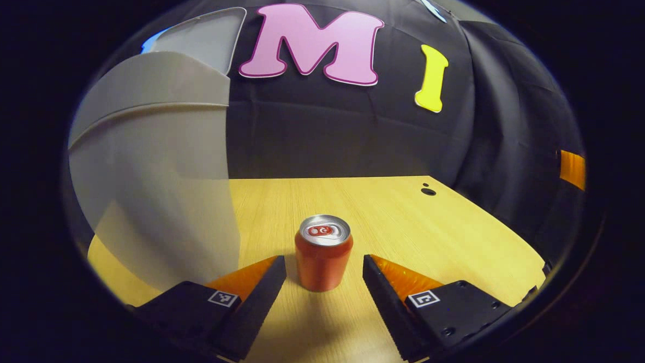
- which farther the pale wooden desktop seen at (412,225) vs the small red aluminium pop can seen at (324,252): The pale wooden desktop.
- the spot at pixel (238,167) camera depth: 458 millimetres.
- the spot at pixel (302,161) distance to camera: 483 millimetres.
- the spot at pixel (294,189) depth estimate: 461 millimetres.
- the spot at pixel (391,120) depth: 447 millimetres.
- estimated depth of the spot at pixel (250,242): 274 millimetres.
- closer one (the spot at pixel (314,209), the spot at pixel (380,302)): The spot at pixel (380,302).
